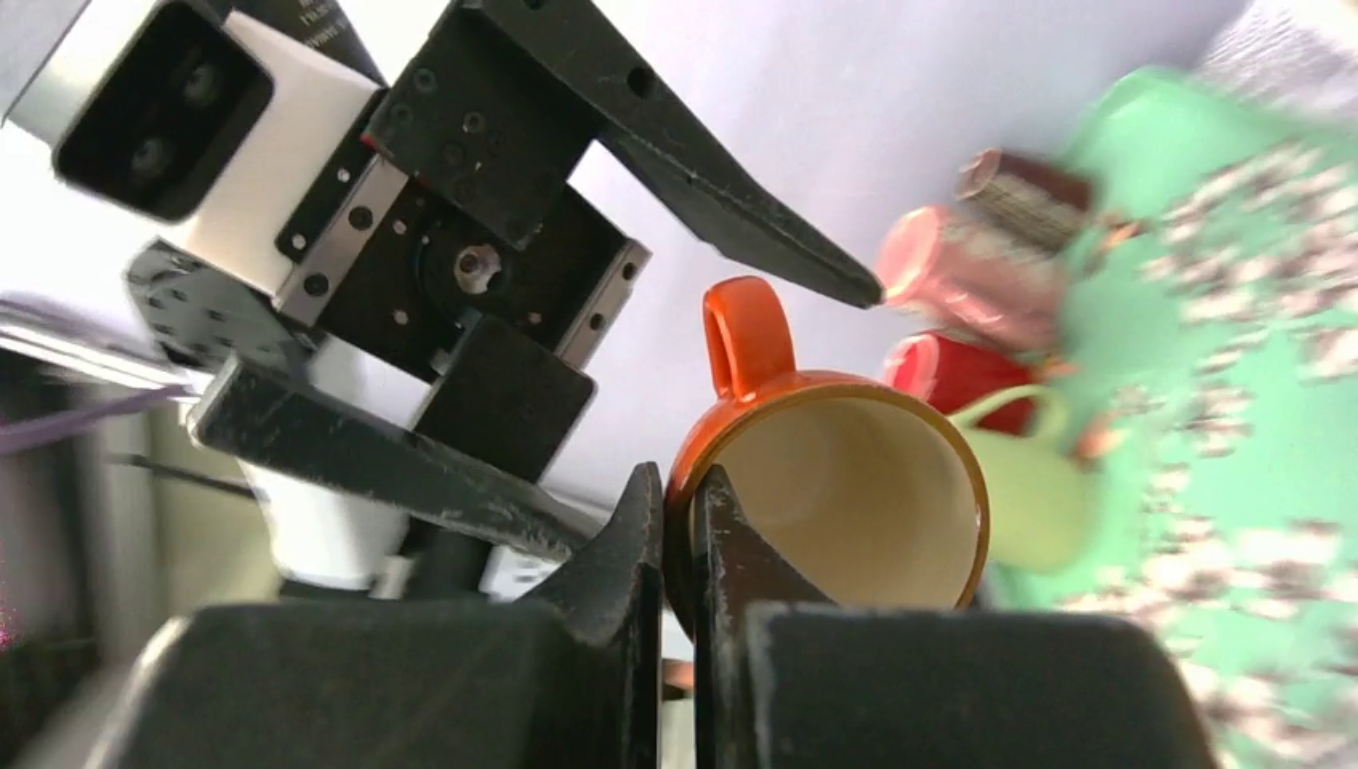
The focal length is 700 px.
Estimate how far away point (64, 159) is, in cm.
12.7
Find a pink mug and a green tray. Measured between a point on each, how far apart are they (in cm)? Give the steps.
Pink mug: at (964, 273), depth ≈ 50.6 cm
Green tray: at (1209, 321), depth ≈ 39.0 cm
Offset in the image plane ≈ 10.5 cm
Depth offset = 50.6 − 39.0 = 11.6 cm
Distance = √(offset in the image plane² + depth offset²) = √(10.5² + 11.6²) = 15.6 cm
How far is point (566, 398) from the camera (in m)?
0.218
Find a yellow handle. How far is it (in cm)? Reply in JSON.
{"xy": [1054, 415], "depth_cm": 45.2}
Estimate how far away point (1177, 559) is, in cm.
35.9
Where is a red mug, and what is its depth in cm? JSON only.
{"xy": [950, 372], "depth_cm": 50.1}
